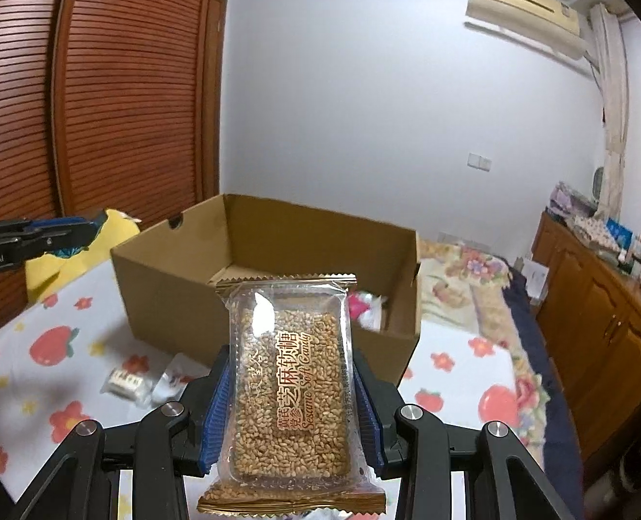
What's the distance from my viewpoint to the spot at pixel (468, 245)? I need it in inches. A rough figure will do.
81 in

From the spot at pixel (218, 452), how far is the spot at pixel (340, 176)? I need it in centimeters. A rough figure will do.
215 cm

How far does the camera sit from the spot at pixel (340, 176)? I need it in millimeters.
2111 mm

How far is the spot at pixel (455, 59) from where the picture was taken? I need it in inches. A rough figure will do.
59 in

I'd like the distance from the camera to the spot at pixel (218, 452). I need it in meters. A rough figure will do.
0.07 m

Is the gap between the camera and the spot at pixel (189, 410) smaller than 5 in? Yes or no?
yes

